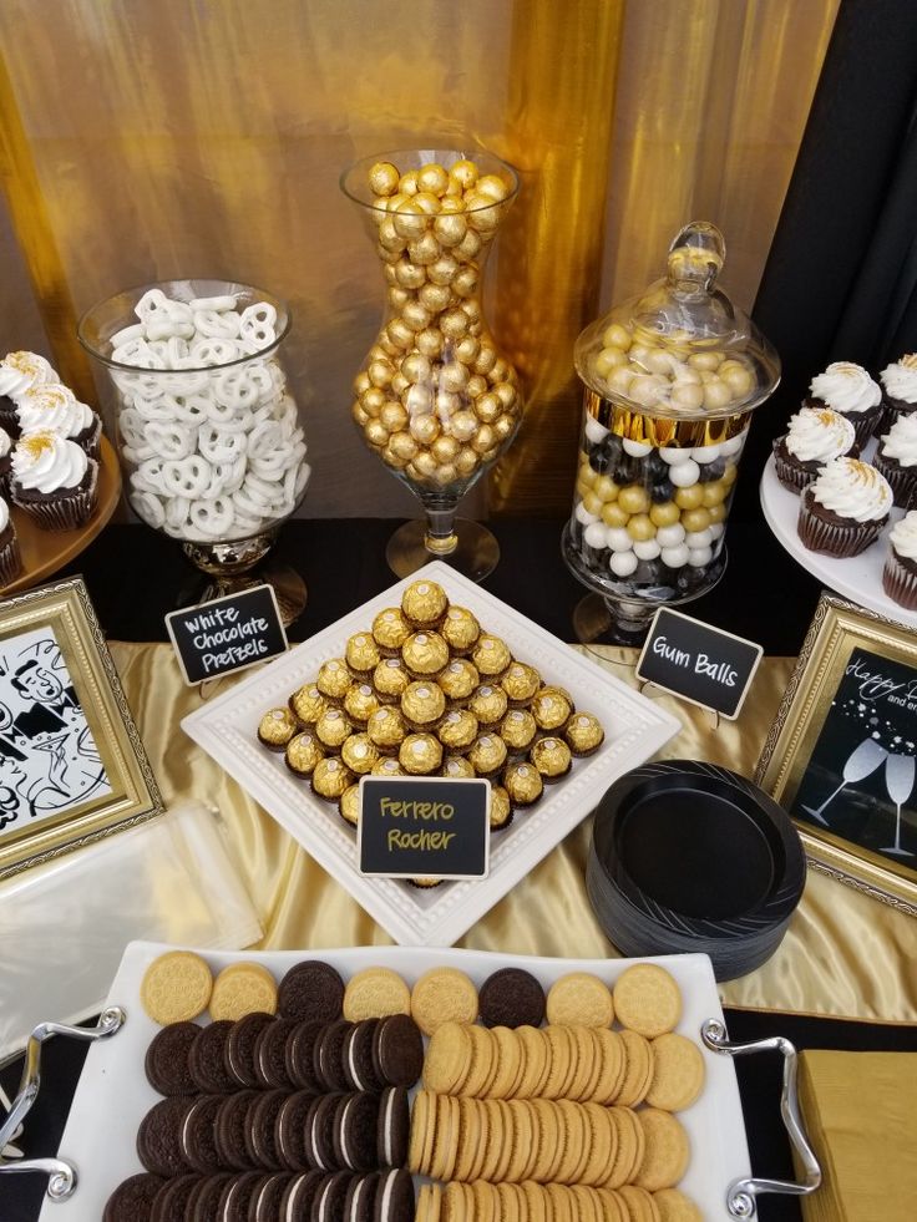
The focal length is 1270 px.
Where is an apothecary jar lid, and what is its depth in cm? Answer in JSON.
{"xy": [679, 343], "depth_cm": 96.8}
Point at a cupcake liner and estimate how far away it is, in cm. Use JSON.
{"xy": [836, 533], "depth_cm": 92.7}
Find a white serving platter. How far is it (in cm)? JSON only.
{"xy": [507, 846], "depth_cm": 90.0}
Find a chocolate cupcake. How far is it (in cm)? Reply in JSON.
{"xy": [844, 508], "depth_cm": 91.4}
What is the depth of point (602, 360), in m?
0.974
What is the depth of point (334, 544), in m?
1.249
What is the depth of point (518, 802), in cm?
92.8
